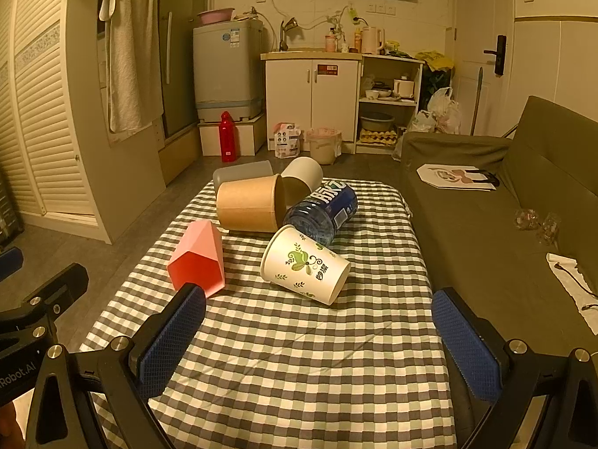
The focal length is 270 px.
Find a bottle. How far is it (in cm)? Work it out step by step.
Location: (321, 215)
Opposite edges: (307, 197), (342, 225)
Span in the image = √((342 − 307)² + (225 − 197)²) = 45 px
Physical span ≈ 5.9 cm
Depth = focal length × physical span / span in the image = 270 × 5.9 / 45 = 35.4 cm
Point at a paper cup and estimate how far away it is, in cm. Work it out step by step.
Location: (294, 262)
Opposite edges: (291, 290), (318, 243)
Span in the image = √((318 − 291)² + (290 − 243)²) = 54 px
Physical span ≈ 5.9 cm
Depth = focal length × physical span / span in the image = 270 × 5.9 / 54 = 29.5 cm
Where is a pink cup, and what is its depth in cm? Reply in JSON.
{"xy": [196, 258], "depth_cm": 26.5}
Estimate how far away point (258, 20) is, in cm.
176.4
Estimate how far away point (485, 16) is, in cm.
121.6
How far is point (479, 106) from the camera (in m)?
1.51
